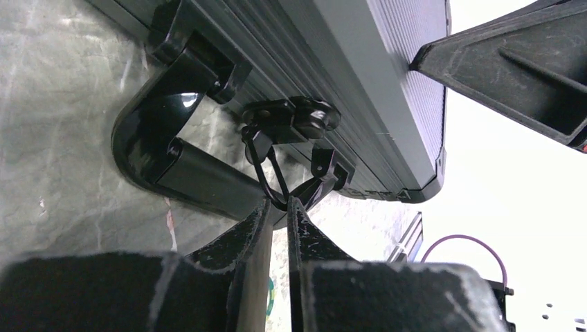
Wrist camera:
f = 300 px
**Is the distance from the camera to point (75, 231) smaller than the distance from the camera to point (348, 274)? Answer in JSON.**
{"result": false}

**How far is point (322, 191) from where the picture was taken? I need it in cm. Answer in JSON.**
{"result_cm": 20.3}

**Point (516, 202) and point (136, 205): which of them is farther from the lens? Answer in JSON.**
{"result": "point (516, 202)"}

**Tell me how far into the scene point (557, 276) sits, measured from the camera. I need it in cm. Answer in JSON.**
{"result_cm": 56.2}

